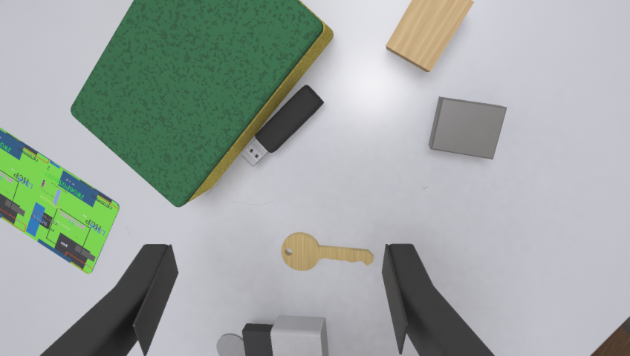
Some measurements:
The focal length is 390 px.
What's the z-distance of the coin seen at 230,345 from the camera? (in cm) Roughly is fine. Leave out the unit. 22
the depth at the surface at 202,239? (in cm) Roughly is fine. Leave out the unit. 21
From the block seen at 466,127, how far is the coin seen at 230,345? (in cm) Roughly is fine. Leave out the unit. 17
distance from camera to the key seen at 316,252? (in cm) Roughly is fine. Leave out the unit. 20
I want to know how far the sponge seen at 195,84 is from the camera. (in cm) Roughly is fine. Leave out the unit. 16
